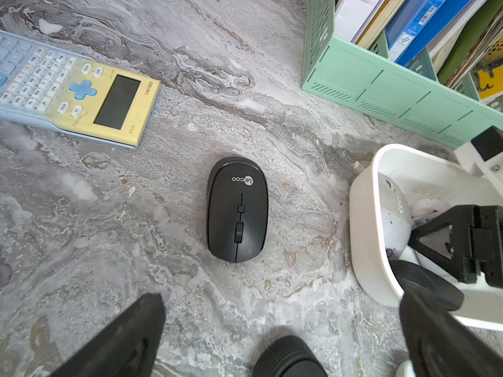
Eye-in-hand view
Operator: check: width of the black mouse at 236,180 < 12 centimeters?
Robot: Yep
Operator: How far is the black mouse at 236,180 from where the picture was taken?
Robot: 23.6 centimeters from the camera.
